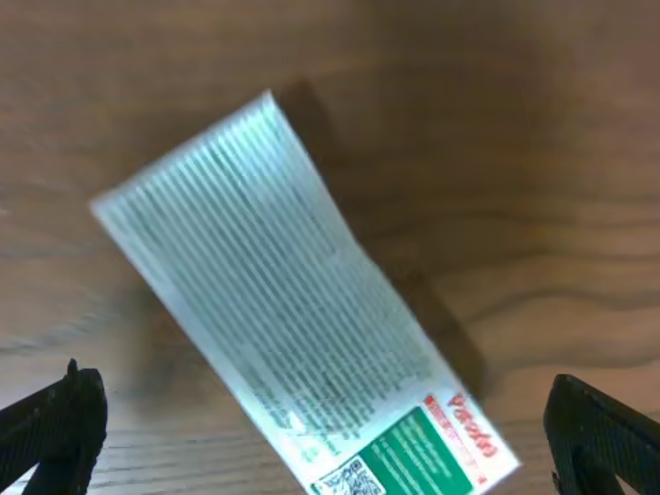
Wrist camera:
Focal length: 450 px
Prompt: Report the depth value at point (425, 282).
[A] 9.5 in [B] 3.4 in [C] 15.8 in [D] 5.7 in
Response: D

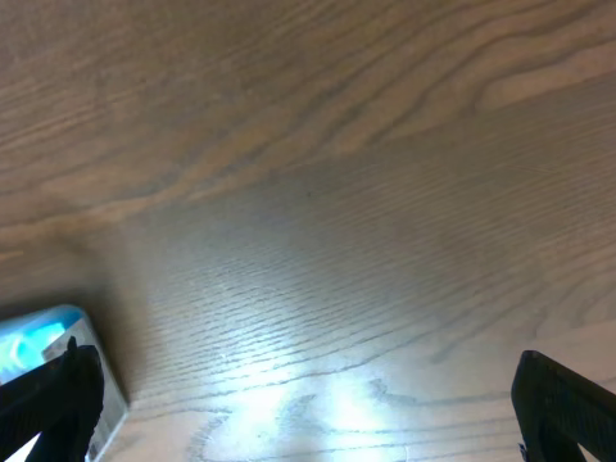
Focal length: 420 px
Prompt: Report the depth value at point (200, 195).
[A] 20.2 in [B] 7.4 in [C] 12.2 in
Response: C

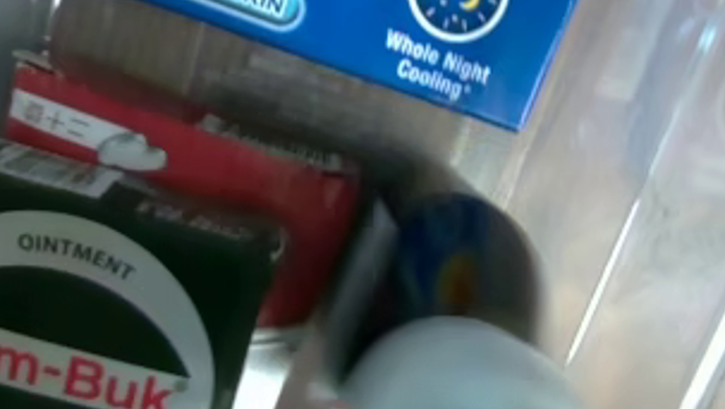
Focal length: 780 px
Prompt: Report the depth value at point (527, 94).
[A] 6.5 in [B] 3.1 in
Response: A

